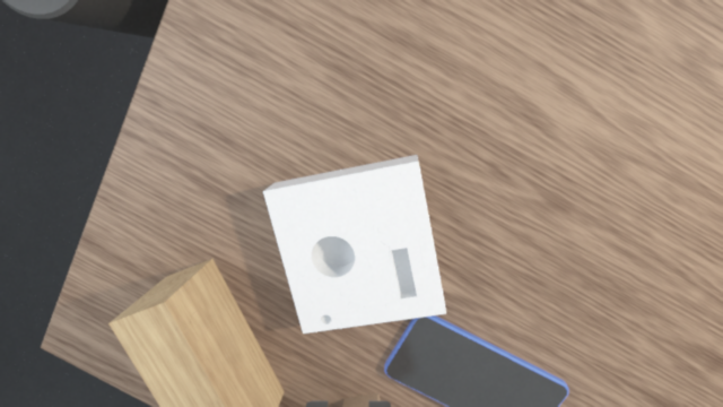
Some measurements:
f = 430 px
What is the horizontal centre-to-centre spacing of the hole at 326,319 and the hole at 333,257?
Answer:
5.8 cm
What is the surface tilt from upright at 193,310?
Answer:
0 deg
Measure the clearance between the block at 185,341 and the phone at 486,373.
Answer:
10.7 cm
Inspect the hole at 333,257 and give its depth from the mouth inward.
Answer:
2.2 cm
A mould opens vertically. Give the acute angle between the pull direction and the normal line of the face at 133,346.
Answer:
0 deg
